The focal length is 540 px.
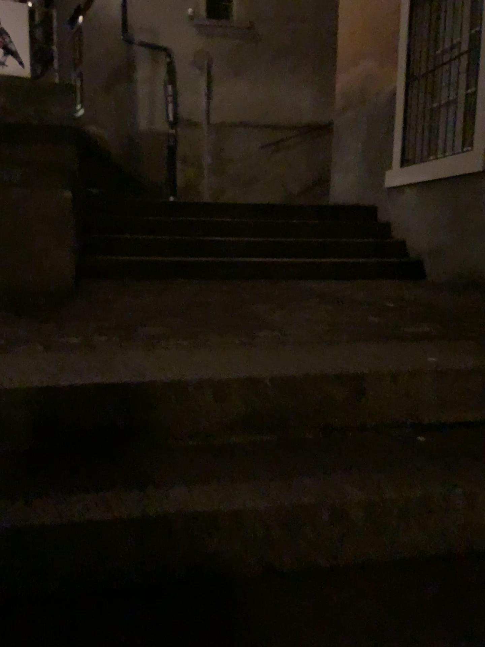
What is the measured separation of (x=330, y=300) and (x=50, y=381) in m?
1.72

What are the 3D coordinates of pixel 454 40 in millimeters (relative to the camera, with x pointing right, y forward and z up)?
(1662, 4199, 2150)

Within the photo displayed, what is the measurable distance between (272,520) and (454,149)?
11.9 ft

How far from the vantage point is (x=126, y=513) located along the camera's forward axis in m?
1.05

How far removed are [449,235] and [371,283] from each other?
85 cm

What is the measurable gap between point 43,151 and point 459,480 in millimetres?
2311

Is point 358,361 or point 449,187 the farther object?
point 449,187

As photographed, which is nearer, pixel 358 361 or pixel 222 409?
pixel 222 409

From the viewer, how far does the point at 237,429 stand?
54.6 inches

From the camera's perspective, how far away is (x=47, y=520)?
1.02 metres

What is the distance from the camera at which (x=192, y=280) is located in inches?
141

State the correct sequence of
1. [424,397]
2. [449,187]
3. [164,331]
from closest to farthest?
[424,397]
[164,331]
[449,187]

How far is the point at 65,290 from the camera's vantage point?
2754 mm

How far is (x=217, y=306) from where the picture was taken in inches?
98.0

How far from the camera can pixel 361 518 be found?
3.69 ft

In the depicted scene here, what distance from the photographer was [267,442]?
1.38 meters

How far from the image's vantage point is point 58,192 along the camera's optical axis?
103 inches

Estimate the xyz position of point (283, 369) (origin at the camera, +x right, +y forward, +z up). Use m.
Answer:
(0.11, 1.45, -0.14)

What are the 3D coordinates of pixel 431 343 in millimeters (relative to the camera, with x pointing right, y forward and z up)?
(613, 1733, -88)

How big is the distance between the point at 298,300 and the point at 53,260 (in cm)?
123

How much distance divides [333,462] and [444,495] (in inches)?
9.8

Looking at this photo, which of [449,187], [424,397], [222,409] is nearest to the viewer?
[222,409]

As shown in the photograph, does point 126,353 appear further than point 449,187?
No
